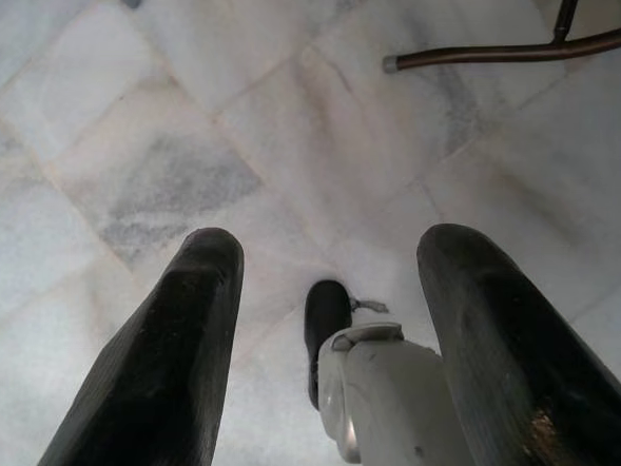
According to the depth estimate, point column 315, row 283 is 66.6 cm from the camera.
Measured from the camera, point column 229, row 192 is 66.6 cm away.
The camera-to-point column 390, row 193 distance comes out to 67.3 cm.
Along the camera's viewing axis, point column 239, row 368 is 65.8 cm out.
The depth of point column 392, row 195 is 67.3 cm.
